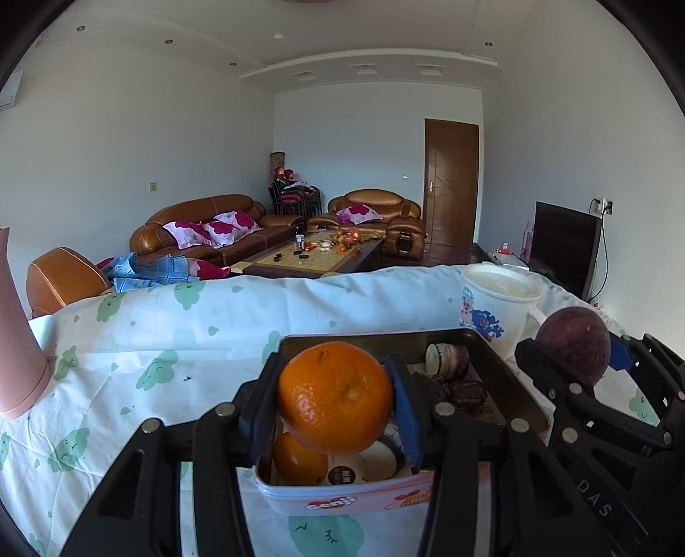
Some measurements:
what depth is the white tablecloth near 171,339 at
If it isn't there, say "can't see it".

27 cm

The orange near 335,396 is how far from the camera? If it isn't there, say "can't see it".

8 cm

Point to the tin box, then give the depth in centimeters. If it isn't there, say "can't see it".

343,499, 11 cm

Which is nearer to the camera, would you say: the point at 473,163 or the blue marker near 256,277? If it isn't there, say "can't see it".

can't see it

